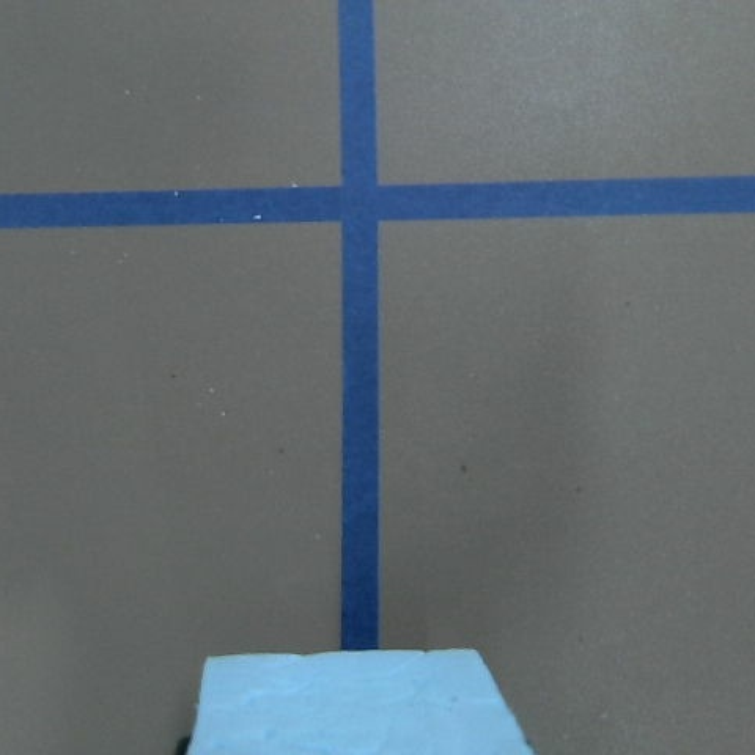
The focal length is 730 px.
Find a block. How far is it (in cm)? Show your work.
Location: (367, 700)
Endpoints: (200, 702), (504, 702)
Apparent span = 504 - 200 = 304 px
Physical span ≈ 6.4 cm
Distance = focal length × physical span / apparent span = 730 × 6.4 / 304 = 15.4 cm
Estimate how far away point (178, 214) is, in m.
0.21
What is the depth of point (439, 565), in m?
0.20
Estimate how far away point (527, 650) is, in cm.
19.2
